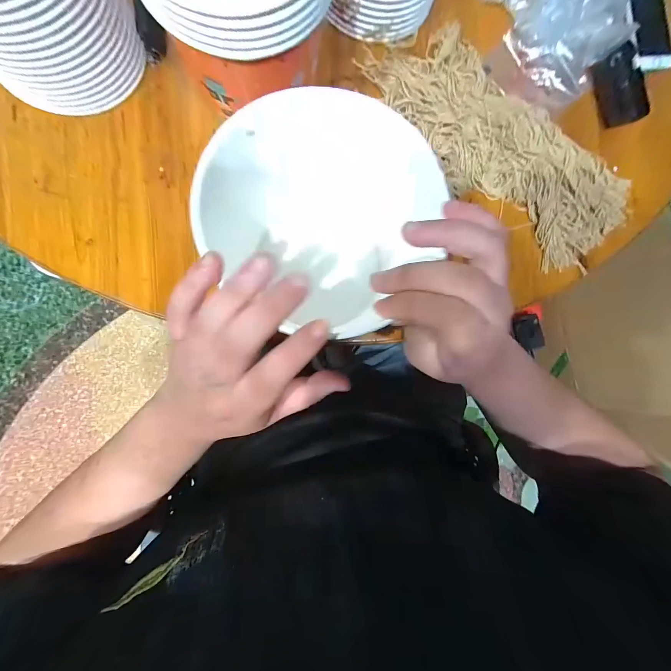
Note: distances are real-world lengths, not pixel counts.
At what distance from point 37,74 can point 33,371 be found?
109.4 centimetres

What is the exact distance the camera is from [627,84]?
0.403 meters

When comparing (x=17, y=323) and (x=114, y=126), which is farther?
(x=17, y=323)

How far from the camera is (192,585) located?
0.654ft

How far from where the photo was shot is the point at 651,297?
0.553 meters

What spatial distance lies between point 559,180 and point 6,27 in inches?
23.97

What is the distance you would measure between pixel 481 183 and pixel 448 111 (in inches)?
3.81

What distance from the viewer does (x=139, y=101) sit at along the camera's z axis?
0.355 m

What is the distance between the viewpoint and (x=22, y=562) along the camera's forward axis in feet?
0.818

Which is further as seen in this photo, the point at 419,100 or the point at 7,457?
the point at 7,457

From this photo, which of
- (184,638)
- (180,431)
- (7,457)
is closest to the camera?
(184,638)

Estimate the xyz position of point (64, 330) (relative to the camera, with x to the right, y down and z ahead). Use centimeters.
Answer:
(-93.9, -1.7, 103.9)

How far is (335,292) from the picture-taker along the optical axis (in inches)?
12.31

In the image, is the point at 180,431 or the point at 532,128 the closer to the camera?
the point at 180,431

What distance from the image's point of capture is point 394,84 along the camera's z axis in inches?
14.40

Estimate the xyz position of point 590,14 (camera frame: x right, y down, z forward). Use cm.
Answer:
(32.6, -41.0, 38.3)

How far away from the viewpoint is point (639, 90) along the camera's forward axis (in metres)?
0.396

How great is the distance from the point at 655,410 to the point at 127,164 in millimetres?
1012

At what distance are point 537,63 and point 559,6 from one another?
58 mm

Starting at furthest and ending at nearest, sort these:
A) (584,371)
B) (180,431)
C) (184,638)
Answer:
(584,371) → (180,431) → (184,638)

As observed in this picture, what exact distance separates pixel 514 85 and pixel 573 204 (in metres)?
0.183

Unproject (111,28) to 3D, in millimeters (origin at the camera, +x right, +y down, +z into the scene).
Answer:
(-243, -331, 324)

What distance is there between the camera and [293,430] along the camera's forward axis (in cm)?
30.3
